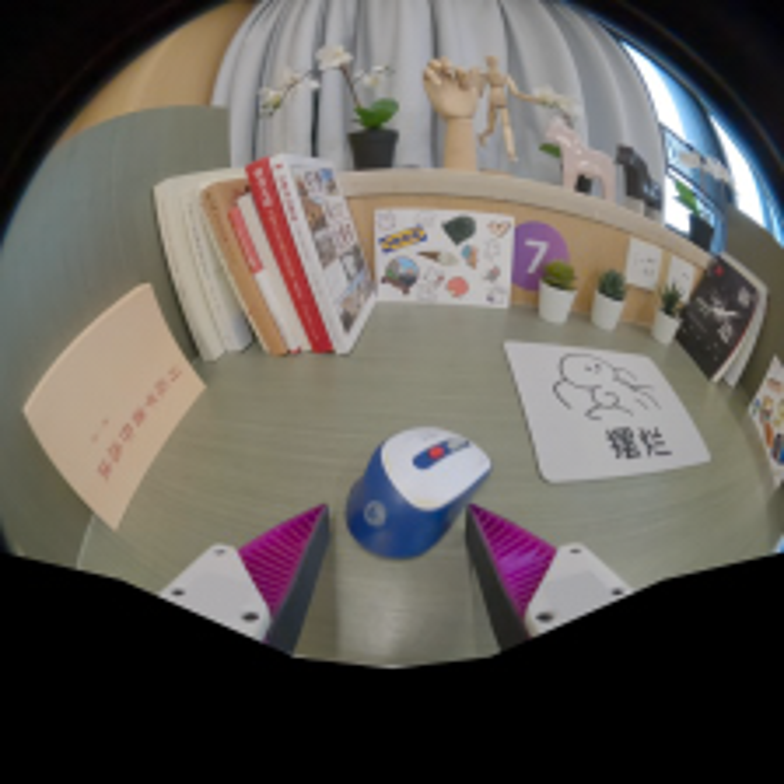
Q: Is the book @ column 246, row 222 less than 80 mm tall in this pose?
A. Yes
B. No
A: B.
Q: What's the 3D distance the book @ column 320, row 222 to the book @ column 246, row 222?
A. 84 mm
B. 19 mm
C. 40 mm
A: A.
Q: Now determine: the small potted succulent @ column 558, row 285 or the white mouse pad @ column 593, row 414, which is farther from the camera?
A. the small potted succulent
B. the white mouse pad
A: A.
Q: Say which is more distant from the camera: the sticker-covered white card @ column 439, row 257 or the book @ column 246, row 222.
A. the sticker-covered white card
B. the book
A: A.
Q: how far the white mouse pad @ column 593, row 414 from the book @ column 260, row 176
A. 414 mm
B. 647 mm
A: A.
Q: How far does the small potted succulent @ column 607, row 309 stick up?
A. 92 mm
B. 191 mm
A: A.
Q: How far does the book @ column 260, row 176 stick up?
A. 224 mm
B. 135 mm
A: A.
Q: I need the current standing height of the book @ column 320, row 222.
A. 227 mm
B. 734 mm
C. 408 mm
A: A.
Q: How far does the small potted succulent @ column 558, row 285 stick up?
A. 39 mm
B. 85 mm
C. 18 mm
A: B.
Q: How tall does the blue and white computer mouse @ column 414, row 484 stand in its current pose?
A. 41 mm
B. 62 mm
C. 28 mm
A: A.
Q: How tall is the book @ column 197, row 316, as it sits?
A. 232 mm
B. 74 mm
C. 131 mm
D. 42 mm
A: A.
